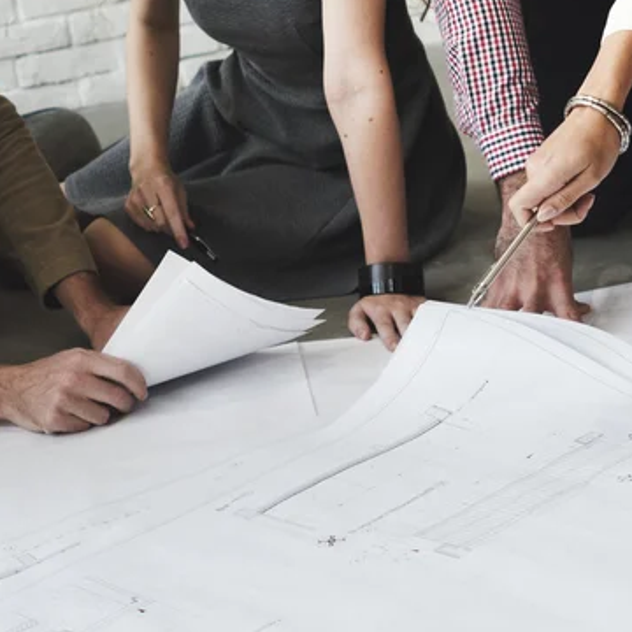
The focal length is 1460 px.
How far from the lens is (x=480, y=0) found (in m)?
1.53

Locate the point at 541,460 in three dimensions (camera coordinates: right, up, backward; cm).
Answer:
(17, -11, -112)

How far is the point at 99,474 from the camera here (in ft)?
4.05

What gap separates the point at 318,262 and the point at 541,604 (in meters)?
1.00

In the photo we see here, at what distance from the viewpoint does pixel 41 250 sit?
1674mm

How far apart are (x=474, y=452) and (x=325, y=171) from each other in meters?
0.84

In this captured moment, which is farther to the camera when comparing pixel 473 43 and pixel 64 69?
pixel 64 69

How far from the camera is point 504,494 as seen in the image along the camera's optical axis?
1078 millimetres

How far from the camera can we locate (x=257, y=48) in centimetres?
184

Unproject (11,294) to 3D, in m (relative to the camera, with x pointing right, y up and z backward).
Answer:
(-0.42, 0.03, -1.98)

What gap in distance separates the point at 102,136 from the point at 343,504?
80.7 inches

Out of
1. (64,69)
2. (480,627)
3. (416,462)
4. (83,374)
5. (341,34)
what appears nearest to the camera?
(480,627)

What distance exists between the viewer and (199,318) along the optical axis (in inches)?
54.1

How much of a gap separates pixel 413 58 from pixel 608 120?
74cm

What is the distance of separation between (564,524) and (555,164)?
32 cm

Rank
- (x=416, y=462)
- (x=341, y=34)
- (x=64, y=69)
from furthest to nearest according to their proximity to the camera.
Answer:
(x=64, y=69) → (x=341, y=34) → (x=416, y=462)

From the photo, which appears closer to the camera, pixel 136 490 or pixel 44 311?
pixel 136 490

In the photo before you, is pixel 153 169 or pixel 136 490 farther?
pixel 153 169

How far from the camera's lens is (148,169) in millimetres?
1874

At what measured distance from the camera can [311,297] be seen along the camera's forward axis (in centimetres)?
182

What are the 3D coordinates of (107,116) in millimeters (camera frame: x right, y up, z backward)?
(-466, 447, -3236)

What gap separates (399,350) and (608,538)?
363 millimetres

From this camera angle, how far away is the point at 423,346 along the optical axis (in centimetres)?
131
